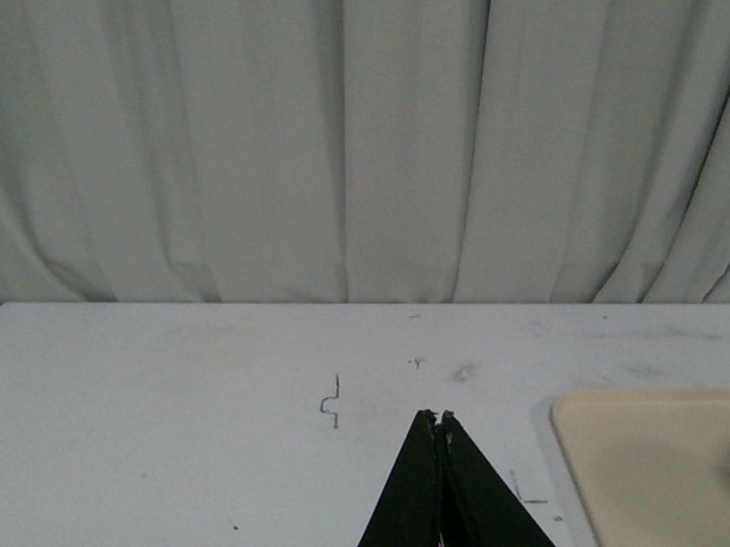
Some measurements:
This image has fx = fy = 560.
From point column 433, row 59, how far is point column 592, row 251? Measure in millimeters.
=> 269 millimetres.
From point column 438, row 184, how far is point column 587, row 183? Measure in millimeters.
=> 148 millimetres.
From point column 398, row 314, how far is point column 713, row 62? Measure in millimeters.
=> 375 millimetres.
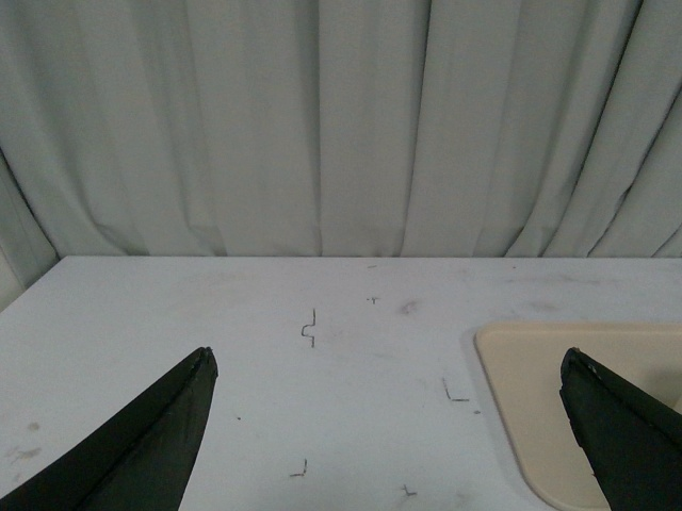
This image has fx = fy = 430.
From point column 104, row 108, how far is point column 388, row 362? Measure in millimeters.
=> 436 millimetres.
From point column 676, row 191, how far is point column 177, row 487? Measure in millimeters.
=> 704 millimetres.
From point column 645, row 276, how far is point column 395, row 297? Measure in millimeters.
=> 374 millimetres.
